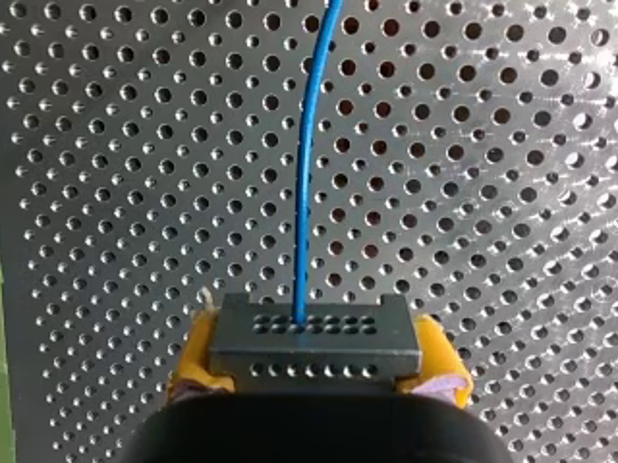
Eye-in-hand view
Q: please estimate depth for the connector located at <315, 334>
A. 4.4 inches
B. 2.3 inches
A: A. 4.4 inches
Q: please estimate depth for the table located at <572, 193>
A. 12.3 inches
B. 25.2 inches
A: A. 12.3 inches
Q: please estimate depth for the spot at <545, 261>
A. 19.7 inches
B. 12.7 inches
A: B. 12.7 inches
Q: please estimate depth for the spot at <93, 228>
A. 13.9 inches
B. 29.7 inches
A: A. 13.9 inches
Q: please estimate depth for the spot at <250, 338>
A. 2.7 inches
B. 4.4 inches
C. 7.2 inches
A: B. 4.4 inches
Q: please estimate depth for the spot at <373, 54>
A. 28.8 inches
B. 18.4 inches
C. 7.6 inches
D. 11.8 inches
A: D. 11.8 inches
